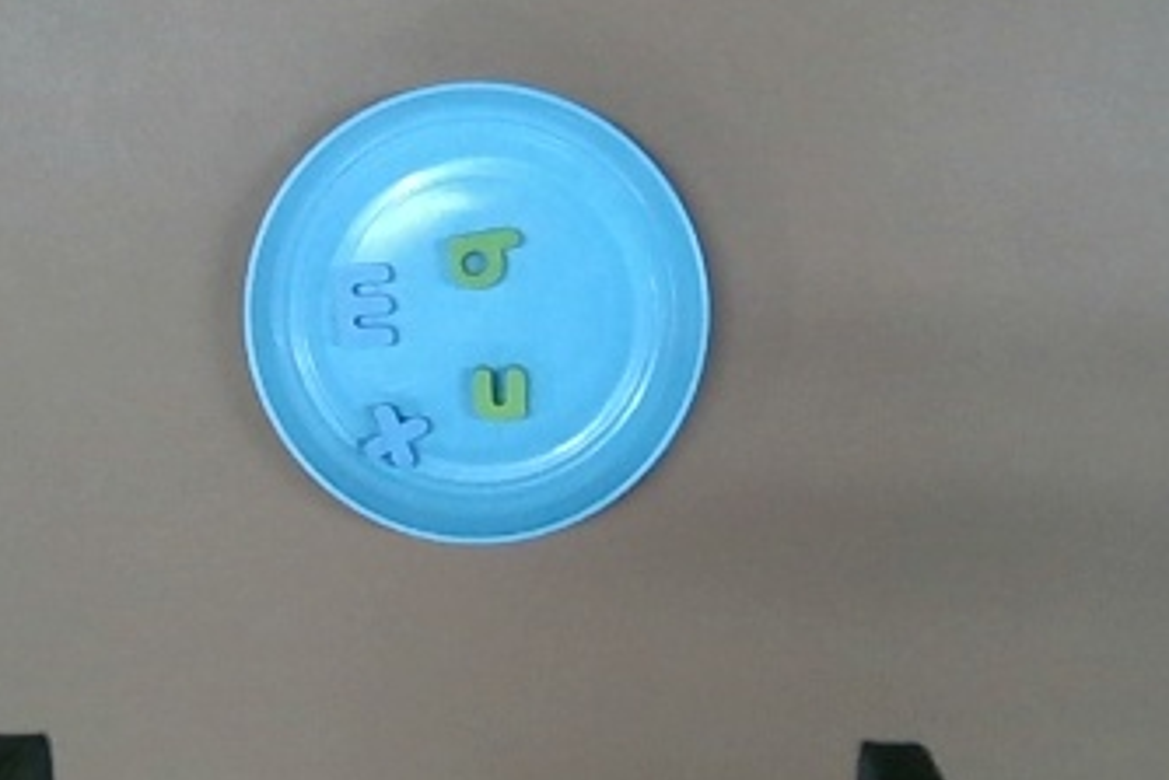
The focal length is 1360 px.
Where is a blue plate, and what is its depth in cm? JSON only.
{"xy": [477, 274], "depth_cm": 60.4}
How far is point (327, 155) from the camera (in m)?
0.58
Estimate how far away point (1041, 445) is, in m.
0.62
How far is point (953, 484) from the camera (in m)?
0.62
